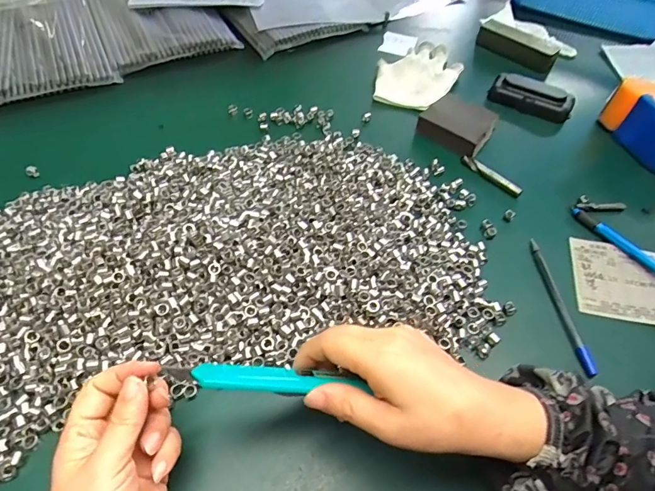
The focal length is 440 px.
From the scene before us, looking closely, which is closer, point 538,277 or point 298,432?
point 298,432

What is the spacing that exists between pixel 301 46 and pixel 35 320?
1.783 feet

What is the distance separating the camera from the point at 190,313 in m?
0.37

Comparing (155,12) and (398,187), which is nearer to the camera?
(398,187)

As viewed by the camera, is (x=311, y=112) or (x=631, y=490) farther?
(x=311, y=112)

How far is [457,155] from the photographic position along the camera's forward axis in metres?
0.53

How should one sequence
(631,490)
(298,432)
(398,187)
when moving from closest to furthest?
(631,490), (298,432), (398,187)

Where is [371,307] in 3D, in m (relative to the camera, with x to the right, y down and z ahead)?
(0.038, 0.054, 0.378)

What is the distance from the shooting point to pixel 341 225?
435 mm

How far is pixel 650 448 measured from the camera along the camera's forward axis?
25.6cm

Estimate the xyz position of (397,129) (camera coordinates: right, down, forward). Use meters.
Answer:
(0.088, -0.145, 0.545)

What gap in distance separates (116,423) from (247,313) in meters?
0.14

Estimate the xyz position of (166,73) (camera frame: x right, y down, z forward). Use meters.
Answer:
(-0.230, -0.246, 0.622)

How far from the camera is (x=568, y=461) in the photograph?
242mm

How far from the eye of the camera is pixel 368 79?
62.0 cm

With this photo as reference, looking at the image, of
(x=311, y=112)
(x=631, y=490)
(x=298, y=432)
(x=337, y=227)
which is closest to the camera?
(x=631, y=490)

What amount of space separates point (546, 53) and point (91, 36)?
67.8cm

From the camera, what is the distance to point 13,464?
311 millimetres

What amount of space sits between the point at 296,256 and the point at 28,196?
11.66 inches

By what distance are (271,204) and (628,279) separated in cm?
36.5

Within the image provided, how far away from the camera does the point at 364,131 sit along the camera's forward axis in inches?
22.31

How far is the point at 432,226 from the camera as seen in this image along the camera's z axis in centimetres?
45.7

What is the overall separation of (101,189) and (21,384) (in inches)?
8.21
